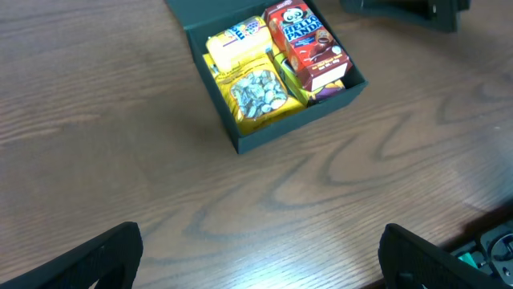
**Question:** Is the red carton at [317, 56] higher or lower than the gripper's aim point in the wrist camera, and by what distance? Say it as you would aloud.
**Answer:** one inch up

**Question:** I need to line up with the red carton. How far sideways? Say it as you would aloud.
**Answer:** three inches to the right

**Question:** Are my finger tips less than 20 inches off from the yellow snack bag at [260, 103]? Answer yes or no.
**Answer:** yes

